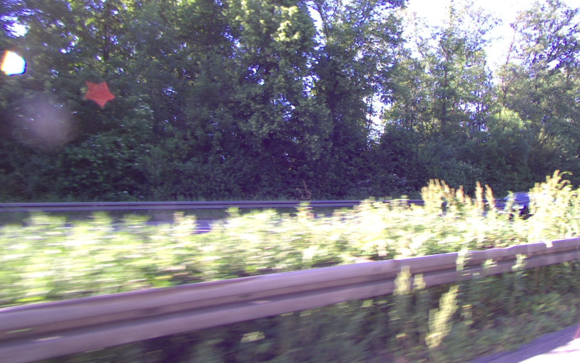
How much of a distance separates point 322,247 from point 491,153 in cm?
3379

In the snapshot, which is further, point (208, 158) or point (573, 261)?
point (208, 158)

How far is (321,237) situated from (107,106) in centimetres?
1700

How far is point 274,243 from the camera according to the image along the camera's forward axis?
364cm

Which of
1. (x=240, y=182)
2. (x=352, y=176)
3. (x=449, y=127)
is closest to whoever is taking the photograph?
(x=240, y=182)

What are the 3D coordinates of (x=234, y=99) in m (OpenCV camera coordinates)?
(-3.18, -4.52, 21.48)

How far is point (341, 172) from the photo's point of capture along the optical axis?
2413cm

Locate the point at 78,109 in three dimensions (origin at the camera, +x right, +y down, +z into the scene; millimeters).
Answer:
(-9305, -3035, 16411)

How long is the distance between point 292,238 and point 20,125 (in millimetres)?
16511

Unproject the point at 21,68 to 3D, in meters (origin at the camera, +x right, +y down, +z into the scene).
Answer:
(-11.76, -4.76, 16.35)

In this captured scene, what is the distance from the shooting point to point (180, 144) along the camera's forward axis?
1914 centimetres

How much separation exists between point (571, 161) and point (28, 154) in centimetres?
4550

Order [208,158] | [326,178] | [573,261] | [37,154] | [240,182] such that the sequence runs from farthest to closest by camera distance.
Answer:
[326,178] > [240,182] > [208,158] > [37,154] > [573,261]

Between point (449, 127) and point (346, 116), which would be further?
point (449, 127)

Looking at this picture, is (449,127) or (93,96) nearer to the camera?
(93,96)

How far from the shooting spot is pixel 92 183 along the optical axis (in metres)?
17.4

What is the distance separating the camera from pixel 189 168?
61.2 feet

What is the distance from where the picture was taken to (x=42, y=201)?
45.1 feet

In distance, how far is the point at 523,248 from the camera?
176 inches

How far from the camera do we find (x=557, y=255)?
5042 millimetres

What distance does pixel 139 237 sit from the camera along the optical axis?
11.7ft

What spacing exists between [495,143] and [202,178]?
25.6 m

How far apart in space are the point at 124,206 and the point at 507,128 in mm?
30702
